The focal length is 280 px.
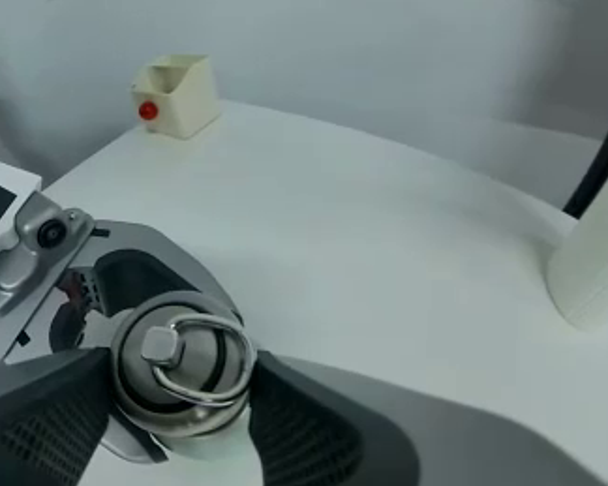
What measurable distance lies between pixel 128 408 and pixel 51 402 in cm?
3.2

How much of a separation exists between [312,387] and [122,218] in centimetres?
34.2

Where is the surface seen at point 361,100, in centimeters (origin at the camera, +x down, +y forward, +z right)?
(-32.7, 65.8, 15.1)

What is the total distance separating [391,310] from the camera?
262 mm

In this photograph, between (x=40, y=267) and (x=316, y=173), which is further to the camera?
(x=316, y=173)

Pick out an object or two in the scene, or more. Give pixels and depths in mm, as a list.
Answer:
- lid (181, 364): 88 mm

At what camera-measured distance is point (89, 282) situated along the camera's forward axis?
5.54 inches

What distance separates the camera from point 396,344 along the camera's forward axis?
0.803 feet

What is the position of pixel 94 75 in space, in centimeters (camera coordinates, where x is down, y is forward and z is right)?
(-46.6, 54.2, -53.0)

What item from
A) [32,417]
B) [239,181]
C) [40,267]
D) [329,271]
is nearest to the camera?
[32,417]

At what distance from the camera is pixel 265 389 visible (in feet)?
0.286

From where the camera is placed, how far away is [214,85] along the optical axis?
417 mm

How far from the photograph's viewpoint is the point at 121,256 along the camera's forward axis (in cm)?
14.9

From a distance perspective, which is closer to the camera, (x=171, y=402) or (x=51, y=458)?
(x=51, y=458)

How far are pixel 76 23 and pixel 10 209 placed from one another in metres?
0.731

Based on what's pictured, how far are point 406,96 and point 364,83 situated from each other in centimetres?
10.4

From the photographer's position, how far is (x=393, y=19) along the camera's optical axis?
0.512 meters

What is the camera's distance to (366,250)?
298 mm
